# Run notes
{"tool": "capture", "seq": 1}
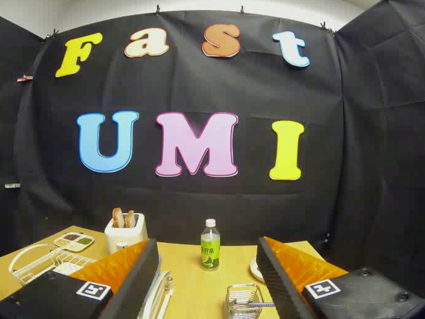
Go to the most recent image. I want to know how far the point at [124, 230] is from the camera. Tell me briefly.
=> I'd say 539 mm.
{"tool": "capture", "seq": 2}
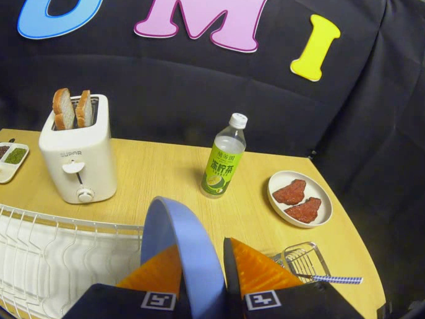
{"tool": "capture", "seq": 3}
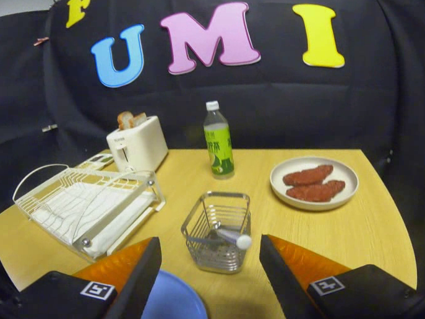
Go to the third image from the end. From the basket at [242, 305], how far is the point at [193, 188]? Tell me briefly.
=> Just about 558 mm.
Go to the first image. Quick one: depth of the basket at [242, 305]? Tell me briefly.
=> Looks like 374 mm.
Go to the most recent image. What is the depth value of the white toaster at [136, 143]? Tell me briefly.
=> Depth: 528 mm.
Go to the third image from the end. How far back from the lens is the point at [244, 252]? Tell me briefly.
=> It's roughly 693 mm from the lens.
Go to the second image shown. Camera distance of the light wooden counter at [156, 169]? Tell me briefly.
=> Maybe 476 mm.
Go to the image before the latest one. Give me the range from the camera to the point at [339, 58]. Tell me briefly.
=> Estimated at 569 mm.
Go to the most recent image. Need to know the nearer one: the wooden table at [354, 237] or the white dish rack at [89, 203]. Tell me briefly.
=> The wooden table is in front.
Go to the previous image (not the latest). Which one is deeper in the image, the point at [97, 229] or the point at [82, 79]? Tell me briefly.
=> The point at [82, 79] lies farther out.
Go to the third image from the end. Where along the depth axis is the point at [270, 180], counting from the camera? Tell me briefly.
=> Maybe 857 mm.
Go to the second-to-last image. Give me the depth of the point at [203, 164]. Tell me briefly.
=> About 531 mm from the camera.
